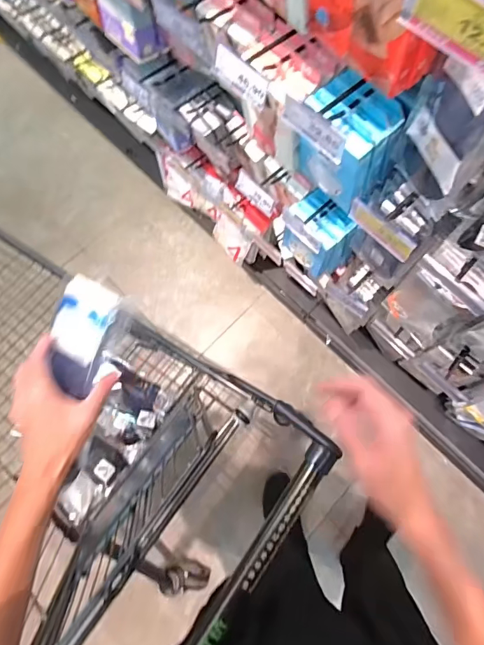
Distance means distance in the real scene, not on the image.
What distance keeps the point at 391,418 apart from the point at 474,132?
0.286 metres

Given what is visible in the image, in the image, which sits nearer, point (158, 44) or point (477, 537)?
point (158, 44)

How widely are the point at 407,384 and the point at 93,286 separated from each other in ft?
3.305

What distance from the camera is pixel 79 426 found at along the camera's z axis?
496mm

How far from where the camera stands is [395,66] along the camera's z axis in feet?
1.190

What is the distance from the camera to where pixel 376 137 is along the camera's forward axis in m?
0.502

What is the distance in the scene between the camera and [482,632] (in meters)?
0.350

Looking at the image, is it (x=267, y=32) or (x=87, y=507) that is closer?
(x=267, y=32)

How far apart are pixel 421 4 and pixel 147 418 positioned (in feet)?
3.087

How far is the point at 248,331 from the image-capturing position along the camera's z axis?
4.820 ft

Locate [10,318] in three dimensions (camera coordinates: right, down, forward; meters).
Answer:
(-0.548, -0.029, 1.083)

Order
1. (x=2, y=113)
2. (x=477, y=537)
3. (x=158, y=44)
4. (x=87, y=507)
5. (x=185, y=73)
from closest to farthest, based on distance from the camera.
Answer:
(x=158, y=44)
(x=185, y=73)
(x=87, y=507)
(x=477, y=537)
(x=2, y=113)

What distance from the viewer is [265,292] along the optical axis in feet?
4.760

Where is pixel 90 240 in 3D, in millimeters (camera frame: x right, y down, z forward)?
(-564, -327, 1621)

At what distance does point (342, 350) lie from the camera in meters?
1.315

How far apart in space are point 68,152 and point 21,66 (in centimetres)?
53.0

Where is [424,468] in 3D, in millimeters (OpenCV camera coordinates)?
(554, 419, 1324)

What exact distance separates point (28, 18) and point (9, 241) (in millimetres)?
1064

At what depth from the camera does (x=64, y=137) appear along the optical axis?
1729 millimetres

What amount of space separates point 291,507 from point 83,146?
5.425ft

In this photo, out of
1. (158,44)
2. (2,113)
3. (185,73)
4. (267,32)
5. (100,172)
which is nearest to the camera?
(267,32)

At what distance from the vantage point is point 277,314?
4.721 feet

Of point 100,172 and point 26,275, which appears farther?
point 100,172
